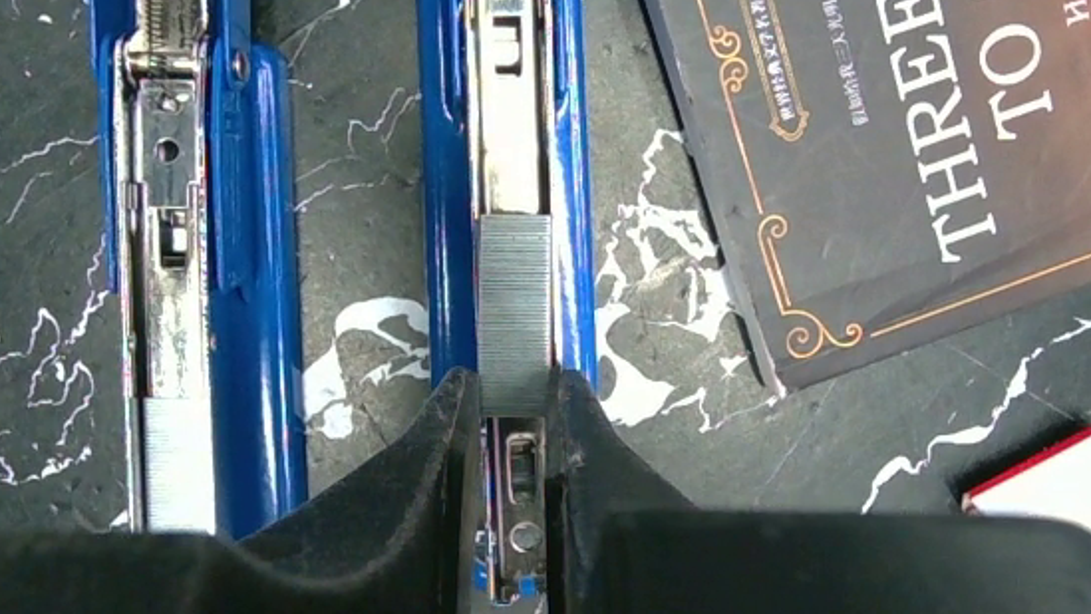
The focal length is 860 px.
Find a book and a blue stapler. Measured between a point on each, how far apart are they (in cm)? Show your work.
Book: at (1024, 12), depth: about 17.8 cm
Blue stapler: at (197, 175), depth: about 15.2 cm
Offset across the image: about 16.5 cm
Depth offset = 17.8 - 15.2 = 2.6 cm
Straight-line distance = sqrt(offset across the image^2 + depth offset^2) = sqrt(16.5^2 + 2.6^2) = 16.7 cm
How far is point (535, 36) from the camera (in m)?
0.152
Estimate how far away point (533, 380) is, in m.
0.144
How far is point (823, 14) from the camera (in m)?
0.174
